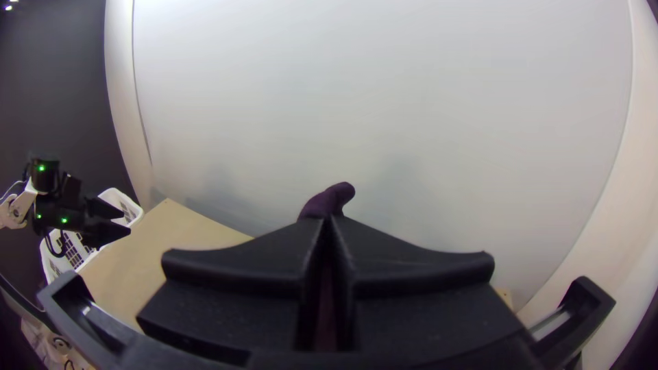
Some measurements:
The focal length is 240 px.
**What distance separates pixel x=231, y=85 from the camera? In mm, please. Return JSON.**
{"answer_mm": 613}

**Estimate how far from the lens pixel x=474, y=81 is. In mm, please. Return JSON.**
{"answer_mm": 403}

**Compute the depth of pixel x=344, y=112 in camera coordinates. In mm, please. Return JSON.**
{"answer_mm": 535}

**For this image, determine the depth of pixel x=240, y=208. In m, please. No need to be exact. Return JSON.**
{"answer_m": 0.80}

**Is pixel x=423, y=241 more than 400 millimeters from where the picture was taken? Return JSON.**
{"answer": true}

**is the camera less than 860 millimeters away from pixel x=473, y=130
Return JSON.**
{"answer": true}

